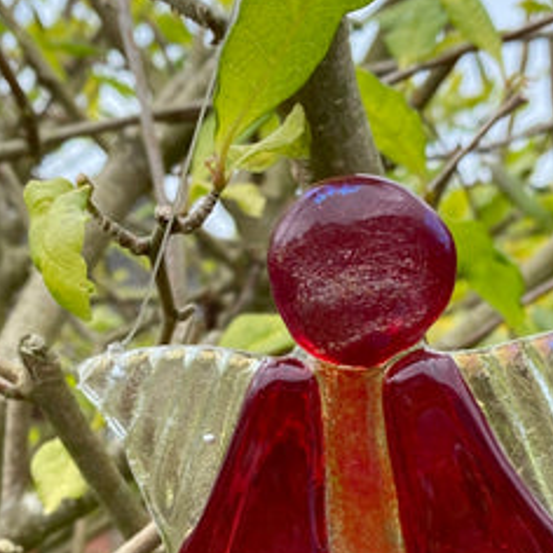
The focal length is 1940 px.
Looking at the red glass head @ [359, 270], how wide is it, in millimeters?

Maybe 30 mm.

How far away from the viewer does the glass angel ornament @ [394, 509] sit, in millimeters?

I'd say 336 mm.

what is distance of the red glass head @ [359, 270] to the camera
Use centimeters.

It's roughly 30.6 cm from the lens.

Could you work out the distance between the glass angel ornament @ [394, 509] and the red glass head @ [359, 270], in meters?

My estimate is 0.049 m.

